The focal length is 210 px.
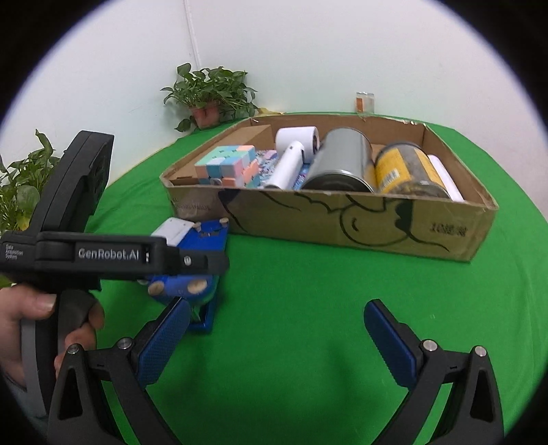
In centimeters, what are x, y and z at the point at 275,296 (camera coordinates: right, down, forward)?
(0.1, 5.6, 18.7)

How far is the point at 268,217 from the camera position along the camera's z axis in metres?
0.224

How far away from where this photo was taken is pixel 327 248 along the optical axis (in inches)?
8.72

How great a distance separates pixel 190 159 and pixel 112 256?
0.284 meters

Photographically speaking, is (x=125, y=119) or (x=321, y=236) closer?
(x=321, y=236)

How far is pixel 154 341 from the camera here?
66 mm

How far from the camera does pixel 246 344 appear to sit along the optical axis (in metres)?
0.155

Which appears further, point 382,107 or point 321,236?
point 382,107

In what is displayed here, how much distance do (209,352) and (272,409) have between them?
71 millimetres

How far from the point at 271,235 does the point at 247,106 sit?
0.901 m

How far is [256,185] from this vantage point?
26.3cm

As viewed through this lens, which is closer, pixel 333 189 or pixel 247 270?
pixel 333 189

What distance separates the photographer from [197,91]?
710 mm

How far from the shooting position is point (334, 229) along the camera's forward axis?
205 mm

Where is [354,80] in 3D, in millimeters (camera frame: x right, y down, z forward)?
(358, -699, 706)

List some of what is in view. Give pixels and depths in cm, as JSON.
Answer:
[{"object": "small bottle", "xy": [364, 101], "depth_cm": 70.7}, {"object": "yellow-labelled jar", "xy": [404, 171], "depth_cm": 16.3}, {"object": "box", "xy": [359, 219], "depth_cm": 18.4}]

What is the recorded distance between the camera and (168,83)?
711mm

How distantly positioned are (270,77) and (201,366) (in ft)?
3.603
